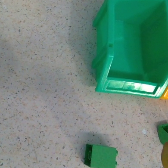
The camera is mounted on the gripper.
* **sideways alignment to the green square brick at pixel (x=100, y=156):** Right: 3.3 cm
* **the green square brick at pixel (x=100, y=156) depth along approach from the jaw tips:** 10.4 cm
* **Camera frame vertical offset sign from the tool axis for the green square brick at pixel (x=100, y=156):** Down
